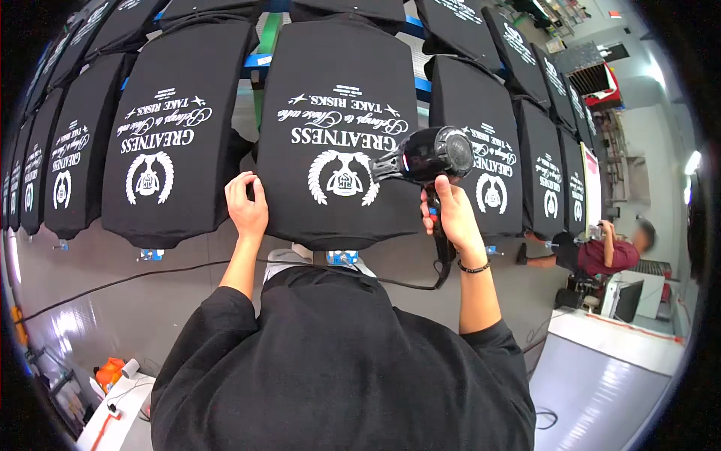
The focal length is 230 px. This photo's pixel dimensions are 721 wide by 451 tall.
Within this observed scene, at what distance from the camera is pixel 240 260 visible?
15.51 inches

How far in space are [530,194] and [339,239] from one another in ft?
2.729

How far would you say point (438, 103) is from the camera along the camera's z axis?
62.6 cm

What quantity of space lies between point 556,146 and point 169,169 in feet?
5.488

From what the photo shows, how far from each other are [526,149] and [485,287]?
0.829m

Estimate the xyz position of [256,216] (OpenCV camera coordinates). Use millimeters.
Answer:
(-190, -18, 425)

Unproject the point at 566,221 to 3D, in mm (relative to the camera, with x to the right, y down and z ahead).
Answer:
(1219, -29, 904)

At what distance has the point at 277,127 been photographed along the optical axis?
48.5 centimetres

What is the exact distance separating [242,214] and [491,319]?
1.576 ft

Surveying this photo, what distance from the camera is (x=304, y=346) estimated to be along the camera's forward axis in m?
0.223

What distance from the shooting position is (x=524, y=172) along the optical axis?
29.71 inches

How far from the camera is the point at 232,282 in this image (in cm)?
38.0

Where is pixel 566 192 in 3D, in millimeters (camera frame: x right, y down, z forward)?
(1233, -196, 899)

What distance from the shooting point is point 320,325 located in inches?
10.31

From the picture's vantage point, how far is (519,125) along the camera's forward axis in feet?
2.449

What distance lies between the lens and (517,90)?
0.743 m
